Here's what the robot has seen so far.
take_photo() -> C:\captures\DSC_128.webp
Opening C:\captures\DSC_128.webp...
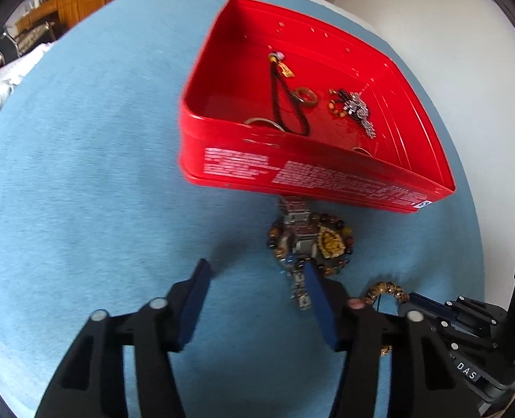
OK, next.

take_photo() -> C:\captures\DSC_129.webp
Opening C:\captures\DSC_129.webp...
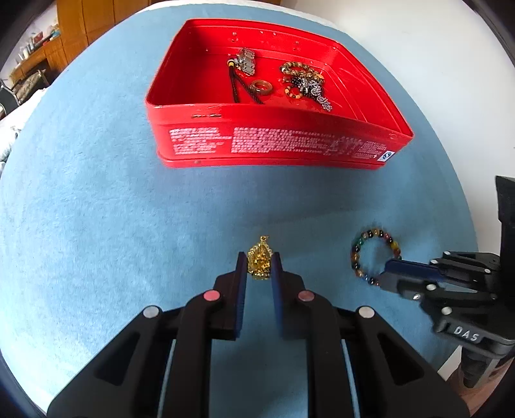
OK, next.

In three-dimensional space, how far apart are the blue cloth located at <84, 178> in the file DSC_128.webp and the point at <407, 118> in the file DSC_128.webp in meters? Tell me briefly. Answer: Around 0.350 meters, point to point.
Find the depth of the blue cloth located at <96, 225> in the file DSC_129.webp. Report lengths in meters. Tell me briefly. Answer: Depth: 0.120 meters.
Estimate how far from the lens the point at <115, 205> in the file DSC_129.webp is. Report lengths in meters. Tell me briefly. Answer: The depth is 0.130 meters.
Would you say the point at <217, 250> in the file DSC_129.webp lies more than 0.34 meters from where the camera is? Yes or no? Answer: no
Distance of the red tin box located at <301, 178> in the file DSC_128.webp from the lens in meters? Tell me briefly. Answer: Its depth is about 0.130 meters.
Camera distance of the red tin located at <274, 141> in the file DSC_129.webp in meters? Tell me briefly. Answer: 0.141 meters or so.
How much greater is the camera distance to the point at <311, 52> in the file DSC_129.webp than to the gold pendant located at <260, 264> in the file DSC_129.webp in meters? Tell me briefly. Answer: About 0.121 meters further away.
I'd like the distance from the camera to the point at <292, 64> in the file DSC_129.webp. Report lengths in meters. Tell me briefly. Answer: Depth: 0.251 meters.
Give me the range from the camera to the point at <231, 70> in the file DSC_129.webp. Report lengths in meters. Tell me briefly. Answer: The depth is 0.215 meters.
